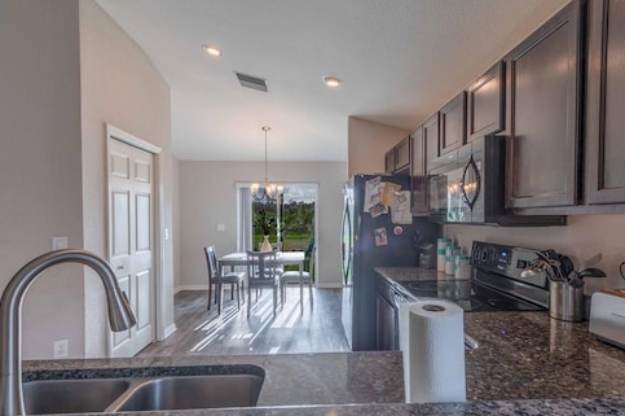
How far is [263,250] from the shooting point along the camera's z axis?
5.00m

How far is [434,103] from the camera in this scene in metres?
3.10

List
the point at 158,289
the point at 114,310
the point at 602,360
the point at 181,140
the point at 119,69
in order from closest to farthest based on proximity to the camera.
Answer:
the point at 114,310
the point at 602,360
the point at 119,69
the point at 158,289
the point at 181,140

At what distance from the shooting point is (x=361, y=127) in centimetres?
413

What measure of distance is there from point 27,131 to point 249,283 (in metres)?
2.78

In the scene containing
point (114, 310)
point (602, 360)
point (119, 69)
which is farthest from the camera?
point (119, 69)

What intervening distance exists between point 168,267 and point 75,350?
5.34 ft

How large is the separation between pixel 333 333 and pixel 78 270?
2.46 meters

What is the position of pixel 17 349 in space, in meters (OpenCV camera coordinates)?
(-0.57, 0.28, 0.69)

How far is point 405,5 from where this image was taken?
73.7 inches

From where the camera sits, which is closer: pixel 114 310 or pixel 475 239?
pixel 114 310

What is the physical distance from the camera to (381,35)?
220cm

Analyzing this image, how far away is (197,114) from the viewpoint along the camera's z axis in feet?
15.9

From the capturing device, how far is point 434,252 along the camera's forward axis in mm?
2960

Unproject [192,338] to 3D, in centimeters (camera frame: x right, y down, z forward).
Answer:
(-128, 141, 371)

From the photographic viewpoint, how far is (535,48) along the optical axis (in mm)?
1298

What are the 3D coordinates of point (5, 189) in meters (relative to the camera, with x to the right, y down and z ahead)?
(-1.94, -0.11, 2.29)

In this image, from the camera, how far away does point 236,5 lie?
232 cm

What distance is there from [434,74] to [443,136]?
0.56 m

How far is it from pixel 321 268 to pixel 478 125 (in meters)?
4.68

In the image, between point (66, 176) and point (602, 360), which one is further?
point (66, 176)

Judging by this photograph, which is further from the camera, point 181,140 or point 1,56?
point 181,140

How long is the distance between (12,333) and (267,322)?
3.71m
